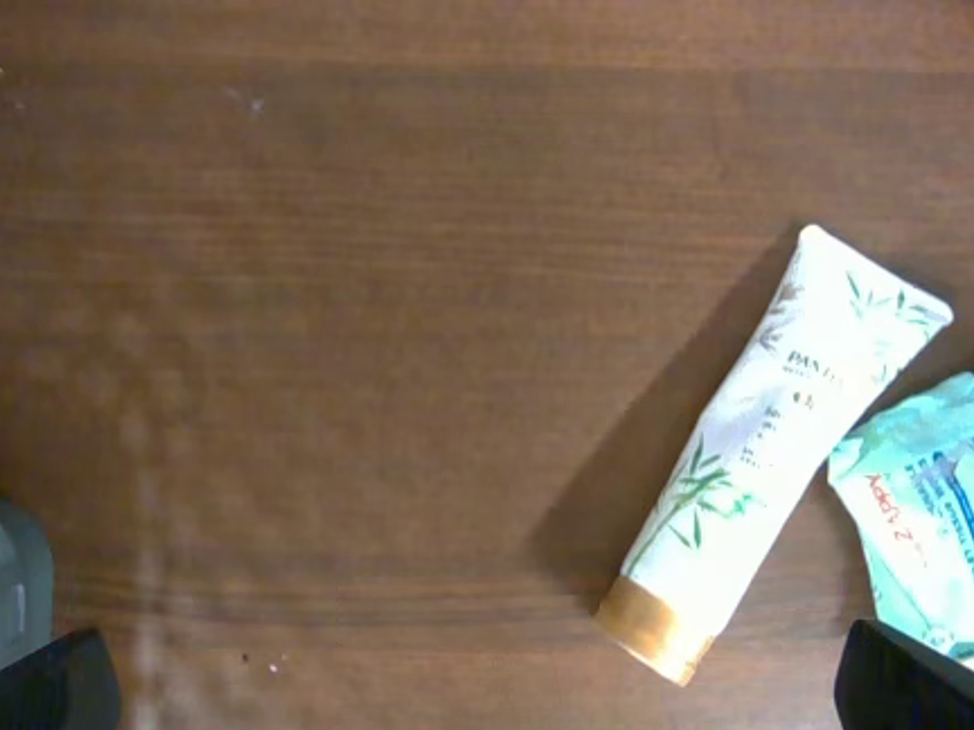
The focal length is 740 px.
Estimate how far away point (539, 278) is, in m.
0.352
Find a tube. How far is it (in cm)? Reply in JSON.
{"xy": [848, 325], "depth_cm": 32.7}
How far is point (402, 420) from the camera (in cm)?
34.9
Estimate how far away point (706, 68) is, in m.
0.355
